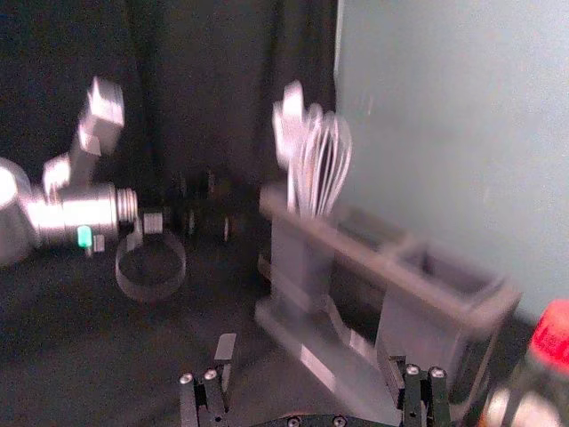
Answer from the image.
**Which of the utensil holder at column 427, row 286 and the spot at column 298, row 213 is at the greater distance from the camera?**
spot at column 298, row 213

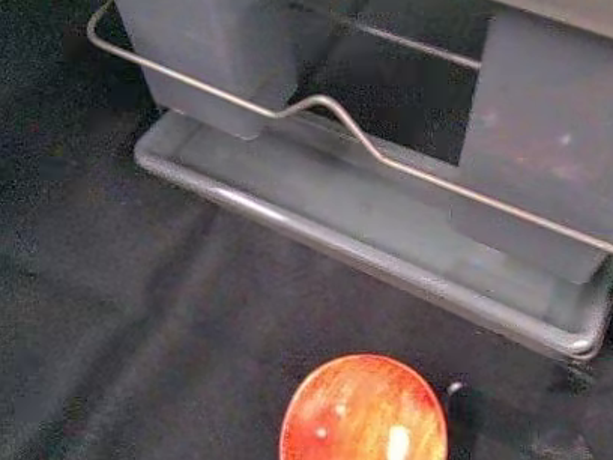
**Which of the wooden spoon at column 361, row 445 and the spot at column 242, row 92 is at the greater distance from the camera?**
spot at column 242, row 92

